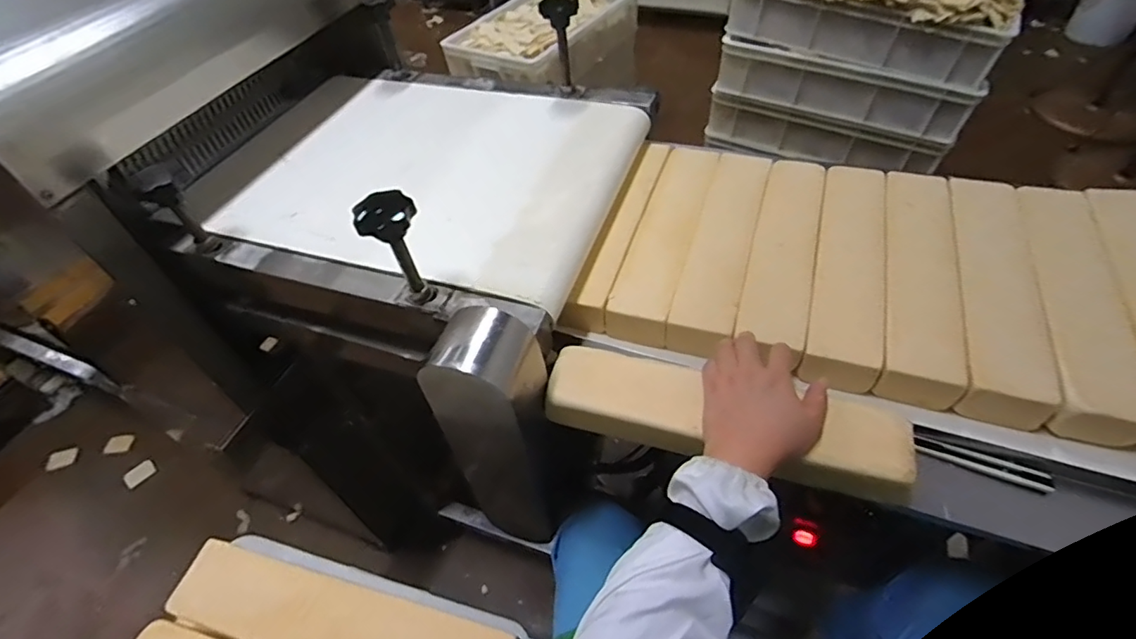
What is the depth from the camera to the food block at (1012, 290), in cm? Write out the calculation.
Edges: (1004, 184), (1008, 427)
Actual size across the view: about 29.4 cm
Size in the image = sqrt((1008 - 1004)^2 + (427 - 184)^2) = 243 px
Focal length: about 540 px
Depth = focal length * actual size / size in the image = 540 * 29.4 / 243 = 65.3 cm
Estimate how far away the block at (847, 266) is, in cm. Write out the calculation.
Edges: (870, 169), (836, 389)
Actual size across the view: about 28.7 cm
Size in the image = sqrt((870 - 836)^2 + (389 - 169)^2) = 223 px
Depth = focal length * actual size / size in the image = 540 * 28.7 / 223 = 69.5 cm
